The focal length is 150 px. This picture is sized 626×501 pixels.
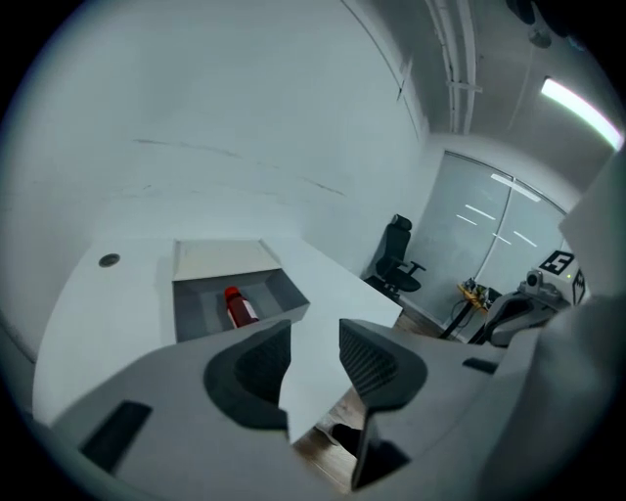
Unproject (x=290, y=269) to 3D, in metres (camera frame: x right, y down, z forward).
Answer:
(-0.077, 0.065, 0.457)

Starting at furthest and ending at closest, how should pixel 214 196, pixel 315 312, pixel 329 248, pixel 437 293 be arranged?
pixel 437 293, pixel 329 248, pixel 214 196, pixel 315 312

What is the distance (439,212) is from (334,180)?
6.556ft

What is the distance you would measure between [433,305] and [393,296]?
0.69m

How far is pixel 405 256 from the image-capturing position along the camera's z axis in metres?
2.13

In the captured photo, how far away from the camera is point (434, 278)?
1.82 meters

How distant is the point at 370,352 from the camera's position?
0.210 ft

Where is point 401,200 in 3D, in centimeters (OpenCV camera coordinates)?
(108.1, -61.0, 162.8)

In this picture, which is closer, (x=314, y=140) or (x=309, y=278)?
(x=309, y=278)

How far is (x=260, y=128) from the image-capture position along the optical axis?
39.0 centimetres

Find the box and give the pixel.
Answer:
(193, 312)

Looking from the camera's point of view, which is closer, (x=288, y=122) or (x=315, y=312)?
(x=315, y=312)

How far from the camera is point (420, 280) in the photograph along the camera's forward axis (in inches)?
77.46

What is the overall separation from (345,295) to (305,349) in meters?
0.24

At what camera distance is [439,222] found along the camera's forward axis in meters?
1.75

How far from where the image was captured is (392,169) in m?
1.14

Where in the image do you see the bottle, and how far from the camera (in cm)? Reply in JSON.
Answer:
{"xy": [236, 306], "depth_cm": 21.8}

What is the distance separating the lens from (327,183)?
0.72 metres

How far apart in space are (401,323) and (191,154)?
226.1 centimetres
